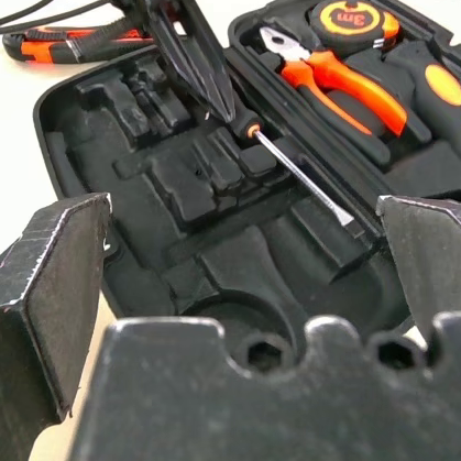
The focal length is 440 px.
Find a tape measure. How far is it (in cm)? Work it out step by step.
Location: (348, 23)
Opposite edges: (315, 7), (386, 47)
Apparent size = √((386 - 315)² + (47 - 7)²) = 81 px
True size ≈ 6.4 cm
Depth = focal length · true size / apparent size = 440 · 6.4 / 81 = 34.8 cm
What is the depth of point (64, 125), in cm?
29.2
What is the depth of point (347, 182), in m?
0.238
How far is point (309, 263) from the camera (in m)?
0.224
